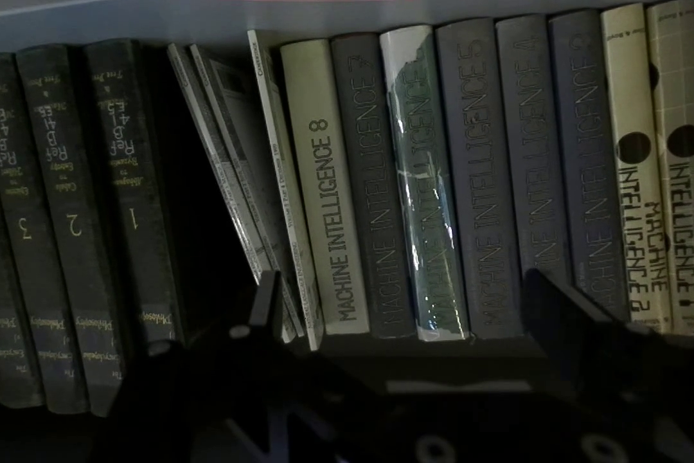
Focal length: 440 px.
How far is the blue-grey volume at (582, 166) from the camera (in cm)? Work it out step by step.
Physical size ≈ 3.7 cm
Opposite edges: (563, 169), (614, 163)
Apparent size = √((614 − 563)² + (169 − 163)²) = 51 px
Distance = focal length × physical size ÷ apparent size = 440 × 3.7 ÷ 51 = 31.9 cm
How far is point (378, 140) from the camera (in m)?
0.355
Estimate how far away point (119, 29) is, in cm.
29.1
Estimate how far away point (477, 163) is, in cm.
34.3
